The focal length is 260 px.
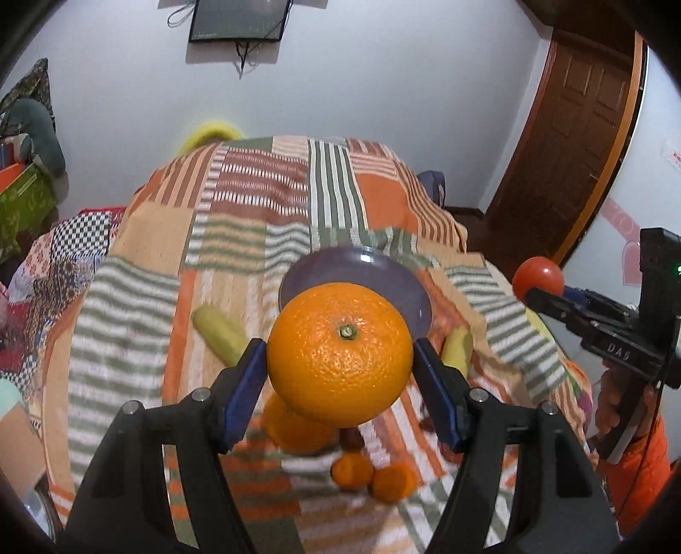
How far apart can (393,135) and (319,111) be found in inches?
18.87

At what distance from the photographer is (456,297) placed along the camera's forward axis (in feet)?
1.207

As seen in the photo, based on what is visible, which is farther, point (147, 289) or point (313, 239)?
point (313, 239)

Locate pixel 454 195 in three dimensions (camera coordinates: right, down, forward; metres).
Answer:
(0.911, -0.642, 1.899)

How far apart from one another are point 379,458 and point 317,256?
0.270 metres

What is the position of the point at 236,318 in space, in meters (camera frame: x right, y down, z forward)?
(-0.128, 0.052, 0.297)

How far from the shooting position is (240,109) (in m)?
0.959

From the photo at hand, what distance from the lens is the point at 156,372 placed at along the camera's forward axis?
8.08 inches

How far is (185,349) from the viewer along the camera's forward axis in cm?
24.1

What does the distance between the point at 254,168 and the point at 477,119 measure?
1741 mm

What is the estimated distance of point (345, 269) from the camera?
36.9 cm

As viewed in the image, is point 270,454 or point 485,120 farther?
point 485,120

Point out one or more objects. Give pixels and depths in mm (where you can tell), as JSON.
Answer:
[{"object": "purple plate", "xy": [409, 294], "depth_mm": 352}, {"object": "wooden door", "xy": [570, 141]}]

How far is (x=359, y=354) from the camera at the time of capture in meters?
0.091

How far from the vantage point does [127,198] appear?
969 mm

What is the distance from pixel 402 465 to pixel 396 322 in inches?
6.27

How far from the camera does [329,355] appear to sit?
0.090 m

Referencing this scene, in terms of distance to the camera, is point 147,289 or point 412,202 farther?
point 412,202
